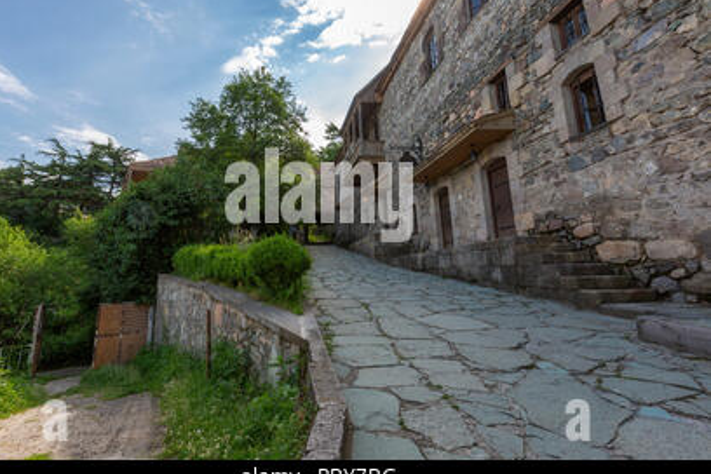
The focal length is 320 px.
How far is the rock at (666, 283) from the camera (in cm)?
412.9
